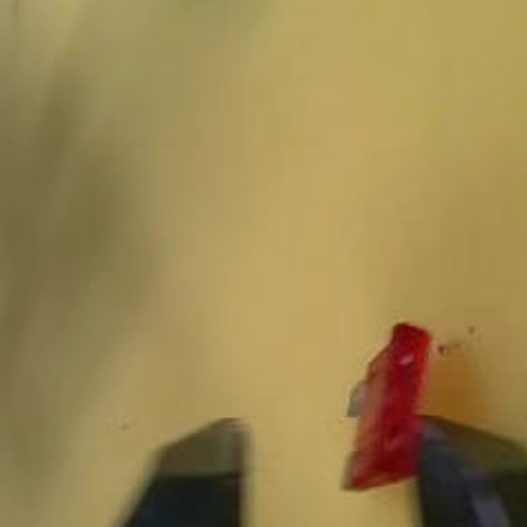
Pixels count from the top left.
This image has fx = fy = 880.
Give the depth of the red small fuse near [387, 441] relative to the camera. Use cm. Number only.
9.8
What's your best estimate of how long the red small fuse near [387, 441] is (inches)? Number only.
0.7
